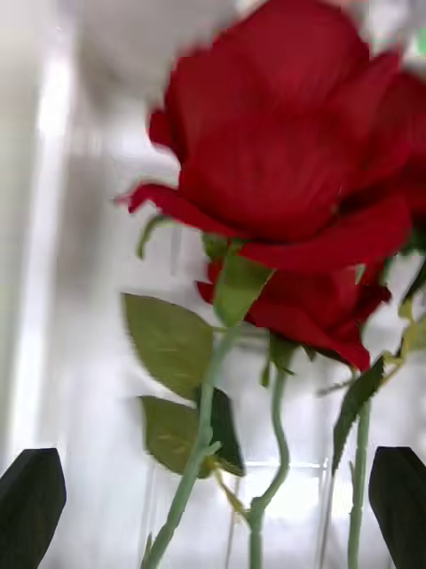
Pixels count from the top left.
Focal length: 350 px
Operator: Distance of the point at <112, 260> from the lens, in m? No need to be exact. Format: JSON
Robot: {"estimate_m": 0.19}
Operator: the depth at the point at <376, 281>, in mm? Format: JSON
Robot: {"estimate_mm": 147}
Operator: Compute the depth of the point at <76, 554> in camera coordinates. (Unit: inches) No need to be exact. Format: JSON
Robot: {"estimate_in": 8}
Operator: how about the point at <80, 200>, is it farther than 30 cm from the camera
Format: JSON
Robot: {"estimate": false}
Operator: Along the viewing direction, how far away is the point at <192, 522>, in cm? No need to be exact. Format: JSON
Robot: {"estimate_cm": 20}
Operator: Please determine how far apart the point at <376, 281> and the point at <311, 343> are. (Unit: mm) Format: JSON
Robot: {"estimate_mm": 38}
